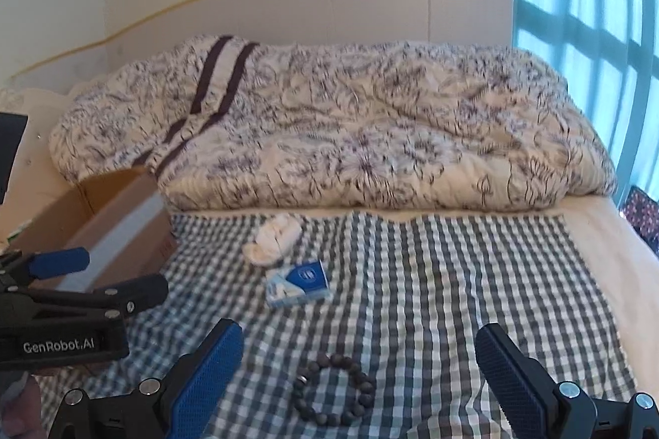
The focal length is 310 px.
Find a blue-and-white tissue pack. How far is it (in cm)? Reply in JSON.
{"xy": [292, 284], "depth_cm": 33.8}
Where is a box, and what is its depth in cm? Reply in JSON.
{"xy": [116, 214], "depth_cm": 29.3}
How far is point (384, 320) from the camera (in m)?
0.32
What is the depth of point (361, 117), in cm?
66.6
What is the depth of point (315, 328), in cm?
31.7
